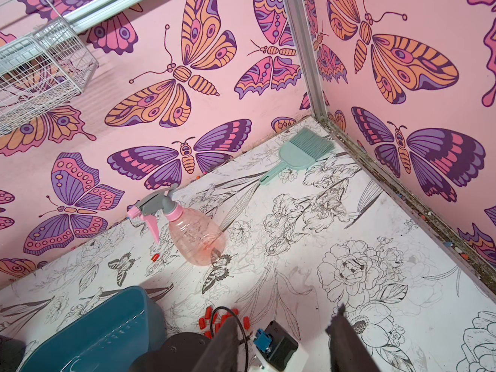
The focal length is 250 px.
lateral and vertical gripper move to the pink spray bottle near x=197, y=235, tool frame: Left: 16.6 cm, down: 19.6 cm
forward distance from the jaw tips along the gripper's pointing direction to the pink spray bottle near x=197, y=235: 32.1 cm
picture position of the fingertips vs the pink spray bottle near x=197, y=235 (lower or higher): Lower
